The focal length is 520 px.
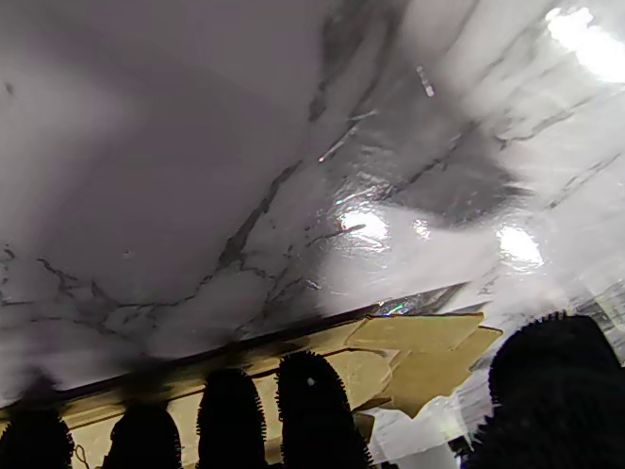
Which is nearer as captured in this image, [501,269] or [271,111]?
[271,111]

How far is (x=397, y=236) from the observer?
0.443 feet

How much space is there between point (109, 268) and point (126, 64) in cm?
4.7

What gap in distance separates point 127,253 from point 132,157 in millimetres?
26

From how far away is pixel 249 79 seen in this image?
7.3 cm

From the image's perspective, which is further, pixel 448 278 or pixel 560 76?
pixel 448 278

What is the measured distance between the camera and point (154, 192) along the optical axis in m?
0.083

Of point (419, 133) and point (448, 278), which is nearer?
point (419, 133)

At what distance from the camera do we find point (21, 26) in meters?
0.053

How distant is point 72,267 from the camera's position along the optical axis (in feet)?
0.299

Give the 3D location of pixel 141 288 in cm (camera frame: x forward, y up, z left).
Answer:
(10.8, -1.2, 3.7)

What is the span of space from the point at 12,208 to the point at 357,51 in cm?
5.6

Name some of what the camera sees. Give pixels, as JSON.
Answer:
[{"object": "cardboard", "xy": [421, 342]}]

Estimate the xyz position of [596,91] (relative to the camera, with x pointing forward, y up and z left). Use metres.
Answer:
(0.113, 0.028, -0.055)

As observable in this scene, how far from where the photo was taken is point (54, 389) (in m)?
0.131

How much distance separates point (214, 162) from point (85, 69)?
0.027 meters

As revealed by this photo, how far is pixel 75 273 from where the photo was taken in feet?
0.306

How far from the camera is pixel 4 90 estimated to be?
0.057 metres
